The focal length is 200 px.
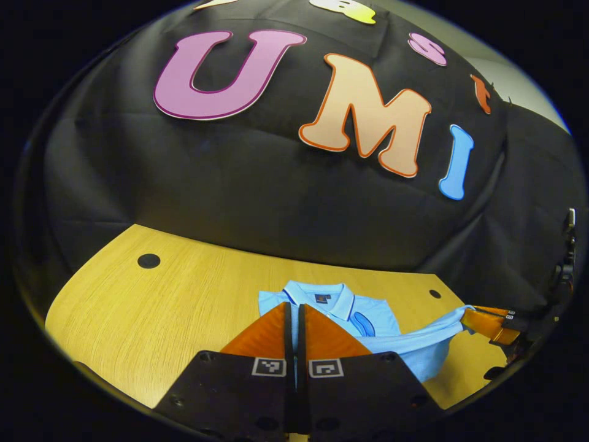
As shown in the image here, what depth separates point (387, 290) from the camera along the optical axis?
0.453 meters

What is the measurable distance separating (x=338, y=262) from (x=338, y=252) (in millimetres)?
40

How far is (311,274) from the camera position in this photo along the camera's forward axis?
1.497 ft

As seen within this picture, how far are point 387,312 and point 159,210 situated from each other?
23.15 inches

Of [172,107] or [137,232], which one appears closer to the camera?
[172,107]

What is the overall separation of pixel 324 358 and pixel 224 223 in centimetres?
40.4

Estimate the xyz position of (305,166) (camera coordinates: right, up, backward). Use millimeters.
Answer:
(23, 128, -387)

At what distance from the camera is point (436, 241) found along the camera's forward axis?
0.527 meters

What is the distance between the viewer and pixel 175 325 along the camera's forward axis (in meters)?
0.211

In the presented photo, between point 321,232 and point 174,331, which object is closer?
point 174,331

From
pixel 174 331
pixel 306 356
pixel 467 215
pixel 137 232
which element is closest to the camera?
pixel 306 356

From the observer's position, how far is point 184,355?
0.556 ft

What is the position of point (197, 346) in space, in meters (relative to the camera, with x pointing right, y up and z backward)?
(-0.136, -0.194, -0.193)

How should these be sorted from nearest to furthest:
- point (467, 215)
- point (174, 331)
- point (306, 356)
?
point (306, 356) → point (174, 331) → point (467, 215)

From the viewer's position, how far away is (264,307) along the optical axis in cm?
30.7

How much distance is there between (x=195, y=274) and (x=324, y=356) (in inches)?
13.22

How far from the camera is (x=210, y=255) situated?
40.4 cm

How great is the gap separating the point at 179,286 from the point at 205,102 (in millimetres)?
400

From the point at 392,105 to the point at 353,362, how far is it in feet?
1.672

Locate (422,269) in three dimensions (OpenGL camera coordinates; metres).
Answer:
(0.451, -0.193, -0.568)

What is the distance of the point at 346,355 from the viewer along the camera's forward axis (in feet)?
0.237

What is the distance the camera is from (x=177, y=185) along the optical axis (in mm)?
369

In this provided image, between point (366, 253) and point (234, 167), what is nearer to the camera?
point (234, 167)
